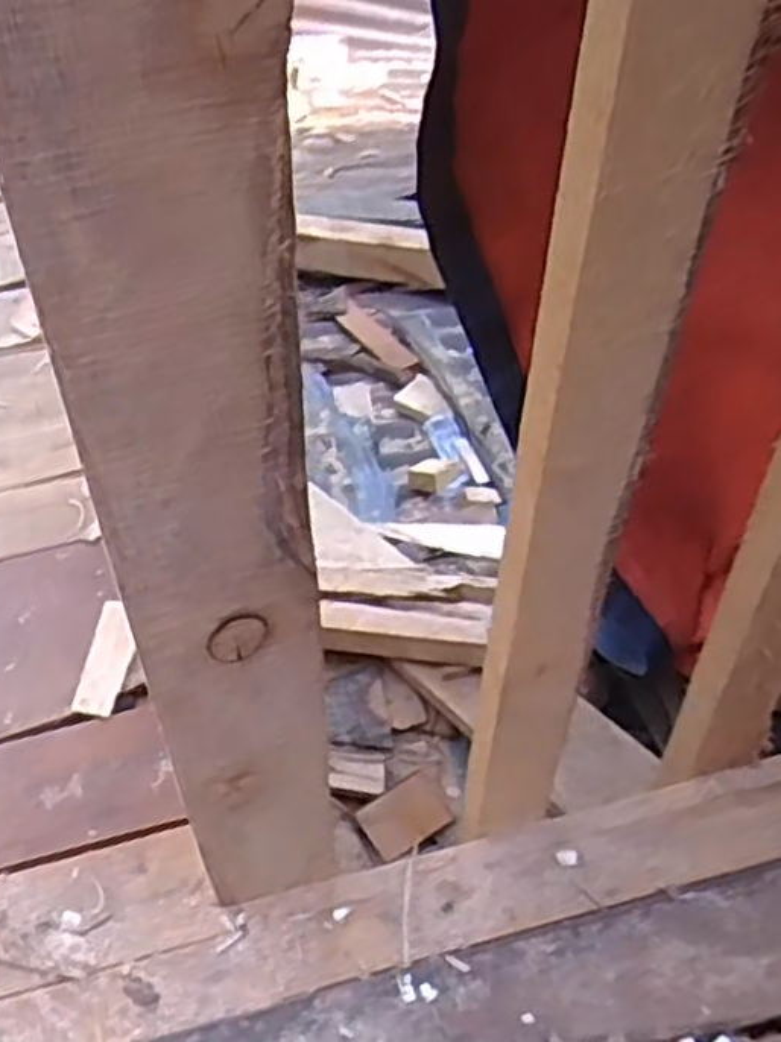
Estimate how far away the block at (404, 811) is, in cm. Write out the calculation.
Endpoints: (368, 841), (444, 791)
Actual span ≈ 10.0 cm
Span in the image = √((444 - 368)² + (841 - 791)²) = 91 px
Focal length ≈ 1020 px
Distance from the camera = focal length · actual span / span in the image = 1020 · 10.0 / 91 = 112.1 cm
